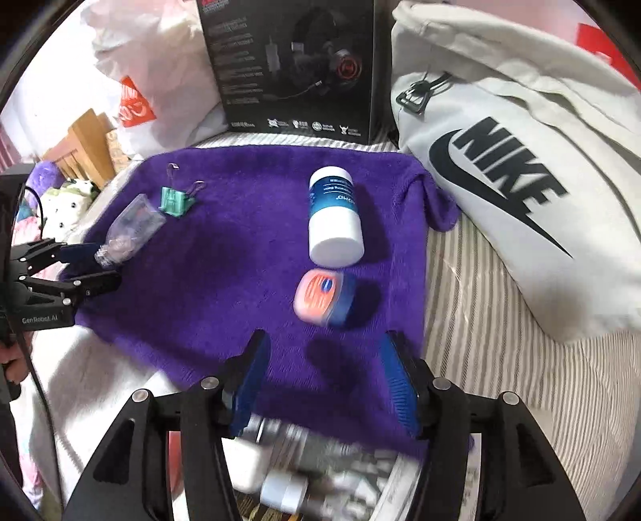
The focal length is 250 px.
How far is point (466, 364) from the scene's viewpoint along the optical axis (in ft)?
0.453

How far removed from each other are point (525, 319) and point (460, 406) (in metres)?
0.148

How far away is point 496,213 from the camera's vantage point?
0.149 meters

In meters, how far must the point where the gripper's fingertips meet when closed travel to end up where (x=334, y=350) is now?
0.019

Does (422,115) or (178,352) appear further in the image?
(422,115)

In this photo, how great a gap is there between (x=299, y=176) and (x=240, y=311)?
0.439 ft

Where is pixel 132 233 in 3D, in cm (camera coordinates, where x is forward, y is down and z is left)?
(18.4, -3.8, 18.9)

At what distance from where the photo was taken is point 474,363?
0.137 meters

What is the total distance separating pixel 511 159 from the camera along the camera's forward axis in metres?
0.119

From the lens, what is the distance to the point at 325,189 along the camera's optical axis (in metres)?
0.169

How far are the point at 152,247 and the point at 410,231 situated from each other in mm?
230

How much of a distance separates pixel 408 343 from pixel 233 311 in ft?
0.380

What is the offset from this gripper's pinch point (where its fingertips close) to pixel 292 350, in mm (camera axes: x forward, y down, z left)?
(17, 11, 22)

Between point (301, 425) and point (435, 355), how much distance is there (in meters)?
0.094

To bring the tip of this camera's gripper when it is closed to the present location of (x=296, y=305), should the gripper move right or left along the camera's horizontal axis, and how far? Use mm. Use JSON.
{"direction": "left", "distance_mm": 19}

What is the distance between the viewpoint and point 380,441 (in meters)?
0.115

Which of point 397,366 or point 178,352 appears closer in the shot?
point 397,366

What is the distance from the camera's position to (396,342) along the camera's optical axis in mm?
102

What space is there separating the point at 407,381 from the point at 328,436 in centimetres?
7.5

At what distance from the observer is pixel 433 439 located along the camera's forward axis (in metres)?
0.053

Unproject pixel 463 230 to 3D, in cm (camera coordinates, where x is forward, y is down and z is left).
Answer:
(19.5, -3.8, -12.4)

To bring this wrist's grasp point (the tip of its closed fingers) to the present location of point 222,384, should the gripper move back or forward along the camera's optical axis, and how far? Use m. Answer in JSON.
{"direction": "back", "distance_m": 0.056}

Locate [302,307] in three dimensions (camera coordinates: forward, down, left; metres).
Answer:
(0.144, 0.020, 0.014)

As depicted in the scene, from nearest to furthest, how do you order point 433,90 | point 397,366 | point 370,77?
point 397,366, point 433,90, point 370,77

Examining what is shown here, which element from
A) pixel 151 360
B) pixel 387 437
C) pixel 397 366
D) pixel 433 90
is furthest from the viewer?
pixel 433 90

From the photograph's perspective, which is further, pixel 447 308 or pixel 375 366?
pixel 447 308

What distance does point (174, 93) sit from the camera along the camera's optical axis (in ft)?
0.688
